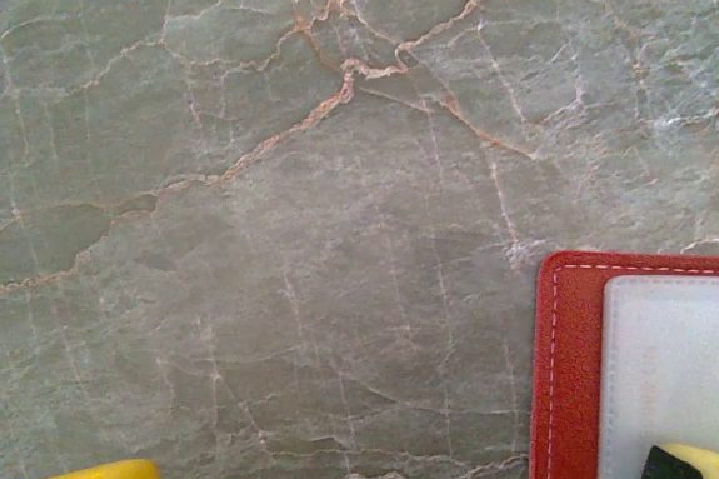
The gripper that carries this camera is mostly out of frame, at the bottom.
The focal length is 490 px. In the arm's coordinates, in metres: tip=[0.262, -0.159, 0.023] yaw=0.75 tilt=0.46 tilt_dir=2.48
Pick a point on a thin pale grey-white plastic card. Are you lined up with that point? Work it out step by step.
Thin pale grey-white plastic card: pixel (702, 350)
Going straight down, the gripper lands at: (406, 447)
Error right in the picture: about 0.061 m
Error up in the picture: about 0.021 m
Picture right, in the arm's axes = (cos(yaw), sin(yaw)) = (cos(0.75), sin(0.75)) = (0.732, 0.682)
Picture up, in the arm's axes = (-sin(yaw), cos(yaw)) = (-0.682, 0.732)
Move = error right * picture right + error up * picture up = 0.061 * (0.732, 0.682) + 0.021 * (-0.682, 0.732) = (0.030, 0.057) m
Goal = tip + move = (0.262, -0.159) + (0.030, 0.057) = (0.292, -0.102) m
Length of the move = sqrt(0.030^2 + 0.057^2) = 0.064 m
Lined up (within 0.02 m)? 0.064 >= 0.02, so no
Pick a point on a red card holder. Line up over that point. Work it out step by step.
Red card holder: pixel (573, 277)
Going straight down, the gripper lands at: (406, 447)
Error right in the picture: about 0.036 m
Error up in the picture: about 0.037 m
Picture right, in the arm's axes = (cos(yaw), sin(yaw)) = (cos(0.75), sin(0.75)) = (0.732, 0.682)
Picture up, in the arm's axes = (-sin(yaw), cos(yaw)) = (-0.682, 0.732)
Move = error right * picture right + error up * picture up = 0.036 * (0.732, 0.682) + 0.037 * (-0.682, 0.732) = (0.001, 0.052) m
Goal = tip + move = (0.262, -0.159) + (0.001, 0.052) = (0.263, -0.107) m
Length of the move = sqrt(0.001^2 + 0.052^2) = 0.052 m
Lined up to begin with (within 0.02 m)? 0.052 >= 0.02, so no
